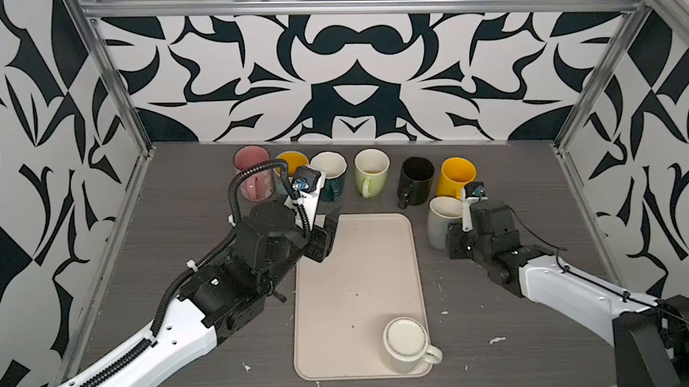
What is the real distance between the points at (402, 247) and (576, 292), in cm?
48.7
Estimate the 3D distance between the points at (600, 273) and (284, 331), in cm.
71.4
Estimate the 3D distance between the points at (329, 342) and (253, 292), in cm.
37.4
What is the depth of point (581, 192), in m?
1.201
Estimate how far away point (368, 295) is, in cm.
94.6
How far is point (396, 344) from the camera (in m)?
0.801
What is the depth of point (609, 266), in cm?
104.5
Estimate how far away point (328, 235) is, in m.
0.640
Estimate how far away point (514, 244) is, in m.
0.725
